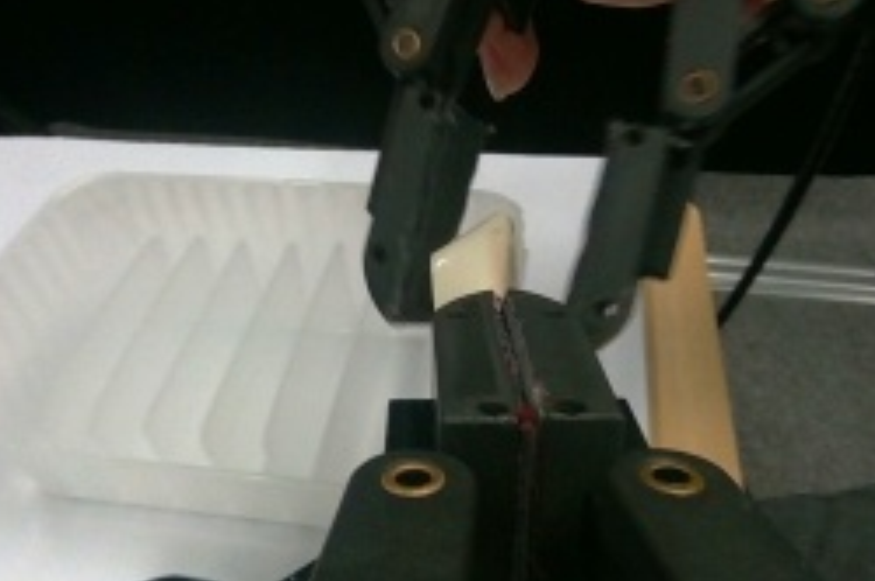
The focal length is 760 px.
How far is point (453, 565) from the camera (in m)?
0.062
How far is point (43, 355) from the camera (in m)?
0.360
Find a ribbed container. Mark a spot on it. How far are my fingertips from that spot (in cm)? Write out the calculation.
Where the fingertips would meet: at (491, 383), depth ~ 11.4 cm
Ribbed container: at (176, 358), depth ~ 34.7 cm
Ahead = object depth - fingertip depth = 34.7 - 11.4 = 23.3 cm
Right of the fingertips ~ -12.4 cm
Down from the fingertips ~ 0.4 cm
Total distance = sqrt(ahead**2 + right**2 + down**2) = sqrt(23.3**2 + (-12.4)**2 + 0.4**2) = 26.4 cm
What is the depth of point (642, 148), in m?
0.116
